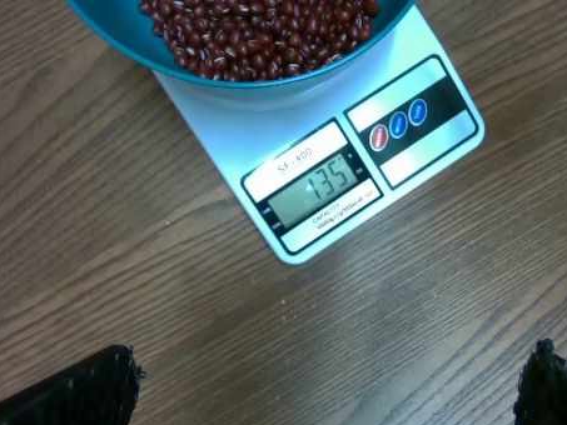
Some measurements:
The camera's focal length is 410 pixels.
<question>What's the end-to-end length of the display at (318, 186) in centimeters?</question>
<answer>Approx. 5.3 cm.</answer>
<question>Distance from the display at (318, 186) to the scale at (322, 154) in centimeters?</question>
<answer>Approx. 2.0 cm.</answer>
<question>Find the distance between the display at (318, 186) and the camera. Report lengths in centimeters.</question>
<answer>Approx. 24.7 cm.</answer>
